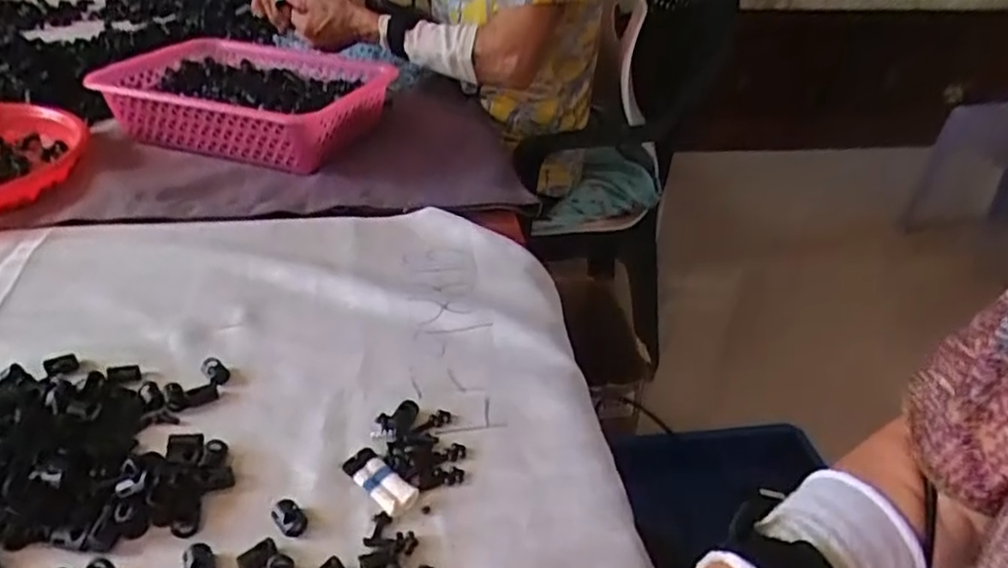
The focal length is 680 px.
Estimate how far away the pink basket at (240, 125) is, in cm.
69.7
